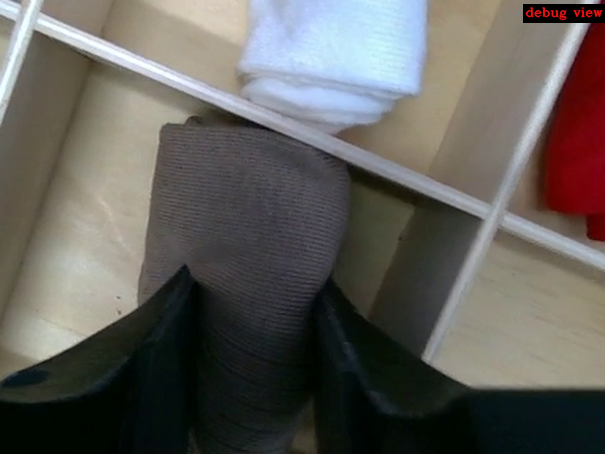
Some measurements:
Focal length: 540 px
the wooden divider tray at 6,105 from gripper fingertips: 7.6 cm.
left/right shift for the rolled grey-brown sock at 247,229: Left by 0.1 cm.
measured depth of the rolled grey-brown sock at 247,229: 12.2 cm.
